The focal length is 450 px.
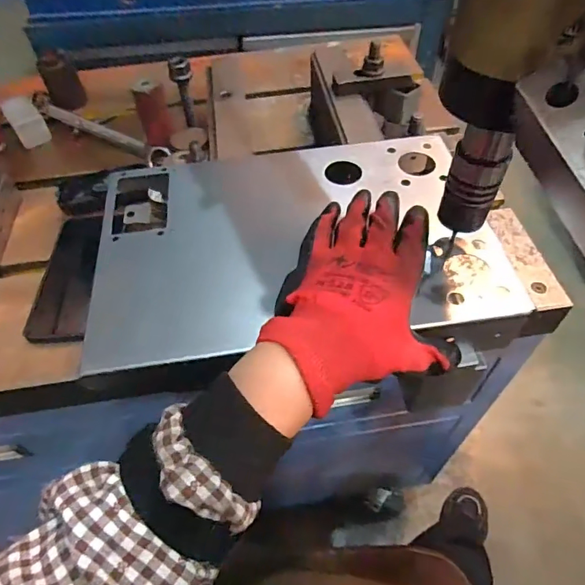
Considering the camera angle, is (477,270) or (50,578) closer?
(50,578)

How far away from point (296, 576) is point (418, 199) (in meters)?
0.454

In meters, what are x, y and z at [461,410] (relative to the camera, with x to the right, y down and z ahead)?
(0.239, 0.166, 0.650)

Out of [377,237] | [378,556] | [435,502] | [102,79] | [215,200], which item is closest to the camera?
[377,237]

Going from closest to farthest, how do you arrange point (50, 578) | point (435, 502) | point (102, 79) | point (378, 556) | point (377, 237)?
1. point (50, 578)
2. point (377, 237)
3. point (378, 556)
4. point (102, 79)
5. point (435, 502)

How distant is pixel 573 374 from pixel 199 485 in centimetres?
133.7

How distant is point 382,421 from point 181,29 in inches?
39.44

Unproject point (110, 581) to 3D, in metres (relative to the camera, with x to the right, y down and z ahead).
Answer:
(-0.081, 0.129, 0.203)

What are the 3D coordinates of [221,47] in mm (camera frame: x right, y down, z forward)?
(-179, -618, 1136)

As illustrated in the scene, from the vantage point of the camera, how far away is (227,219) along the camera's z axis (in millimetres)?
370

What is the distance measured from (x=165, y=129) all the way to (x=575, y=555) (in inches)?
45.52

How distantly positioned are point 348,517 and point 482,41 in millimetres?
1052

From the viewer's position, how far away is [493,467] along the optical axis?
1095 mm

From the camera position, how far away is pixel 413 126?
440mm

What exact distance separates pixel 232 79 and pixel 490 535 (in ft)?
3.498

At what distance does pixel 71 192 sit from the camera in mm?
552

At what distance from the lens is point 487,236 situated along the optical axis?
13.56 inches

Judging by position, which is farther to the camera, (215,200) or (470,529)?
(470,529)

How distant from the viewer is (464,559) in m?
0.912

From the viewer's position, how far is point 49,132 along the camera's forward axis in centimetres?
66.3

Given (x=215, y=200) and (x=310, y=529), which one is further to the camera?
(x=310, y=529)

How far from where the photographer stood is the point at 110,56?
1.024 metres

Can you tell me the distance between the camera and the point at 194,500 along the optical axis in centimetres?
21.3
